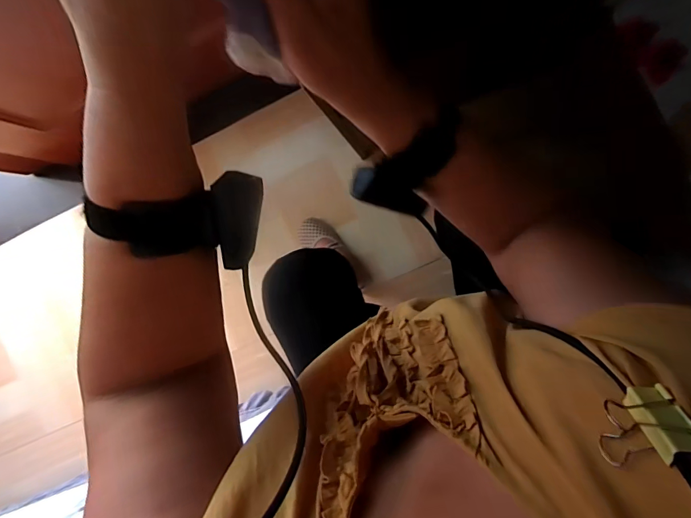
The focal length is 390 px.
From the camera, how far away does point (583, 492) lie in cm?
17.2

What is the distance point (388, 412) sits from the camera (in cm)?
27.5

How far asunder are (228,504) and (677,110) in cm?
72.6

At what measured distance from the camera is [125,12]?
206 mm

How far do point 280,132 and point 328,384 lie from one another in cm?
97.9

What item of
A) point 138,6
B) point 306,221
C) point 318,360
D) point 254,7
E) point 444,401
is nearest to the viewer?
point 138,6

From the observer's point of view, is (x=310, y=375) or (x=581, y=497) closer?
(x=581, y=497)

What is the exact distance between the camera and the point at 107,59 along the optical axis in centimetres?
21.8

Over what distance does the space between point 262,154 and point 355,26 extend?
1.00 metres

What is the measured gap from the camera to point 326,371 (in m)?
0.38

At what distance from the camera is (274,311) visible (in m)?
0.66

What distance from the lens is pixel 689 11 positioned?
0.56m

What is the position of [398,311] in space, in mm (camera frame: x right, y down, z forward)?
(68, 66, 486)

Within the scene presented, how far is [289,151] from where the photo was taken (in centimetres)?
119.6

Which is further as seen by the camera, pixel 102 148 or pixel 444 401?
pixel 444 401

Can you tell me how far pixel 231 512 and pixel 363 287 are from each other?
868mm

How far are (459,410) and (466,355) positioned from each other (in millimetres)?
54

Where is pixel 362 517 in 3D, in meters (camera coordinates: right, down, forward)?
(0.011, 0.158, 0.238)

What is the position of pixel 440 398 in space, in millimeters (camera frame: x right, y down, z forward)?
(68, 98, 268)

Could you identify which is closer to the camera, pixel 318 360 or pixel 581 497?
pixel 581 497

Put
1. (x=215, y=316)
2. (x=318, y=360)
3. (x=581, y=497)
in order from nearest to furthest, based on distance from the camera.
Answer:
(x=581, y=497)
(x=215, y=316)
(x=318, y=360)

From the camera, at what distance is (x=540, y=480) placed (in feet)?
0.62

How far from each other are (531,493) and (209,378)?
0.26 m
